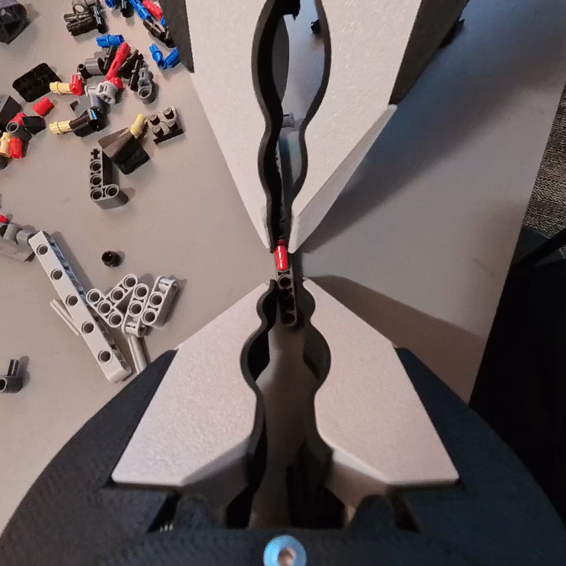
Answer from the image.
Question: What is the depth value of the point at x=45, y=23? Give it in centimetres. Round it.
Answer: 23 centimeters

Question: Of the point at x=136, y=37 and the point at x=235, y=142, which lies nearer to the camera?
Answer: the point at x=235, y=142

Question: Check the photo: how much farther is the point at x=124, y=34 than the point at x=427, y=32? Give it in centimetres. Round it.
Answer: 13 centimeters

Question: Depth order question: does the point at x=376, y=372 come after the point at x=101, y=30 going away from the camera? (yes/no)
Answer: no

